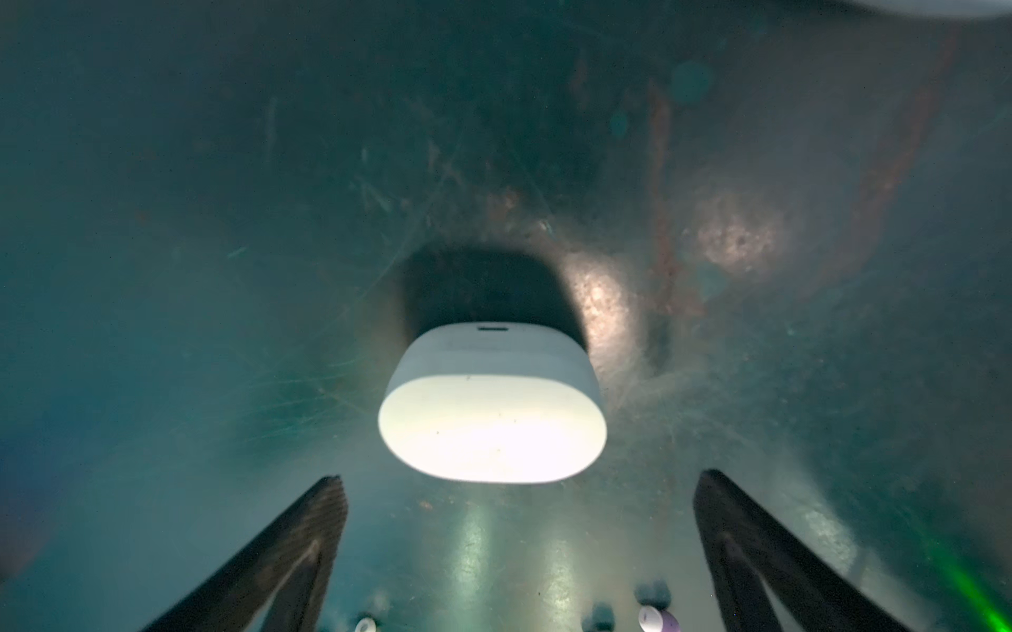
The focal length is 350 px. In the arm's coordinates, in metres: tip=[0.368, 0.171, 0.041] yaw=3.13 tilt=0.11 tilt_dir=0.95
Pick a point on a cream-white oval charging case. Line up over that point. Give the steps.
Cream-white oval charging case: pixel (492, 422)
Where the gripper would land: (510, 476)
Offset right in the image ≈ -0.005 m
Offset up in the image ≈ 0.021 m
Image right, in the arm's axes = (cos(yaw), sin(yaw)) = (cos(3.13), sin(3.13)) = (-1.000, 0.012)
Image up, in the arm's axes = (-sin(yaw), cos(yaw)) = (-0.012, -1.000)
Move = offset right × image right + offset up × image up = -0.005 × (-1.000, 0.012) + 0.021 × (-0.012, -1.000) = (0.005, -0.021) m
Goal = tip + move = (0.368, 0.171) + (0.005, -0.021) = (0.373, 0.150) m
Distance to move = √(0.005² + (-0.021)²) = 0.022 m
Lined up to begin with (within 0.02 m)? 0.022 ≥ 0.02, so no
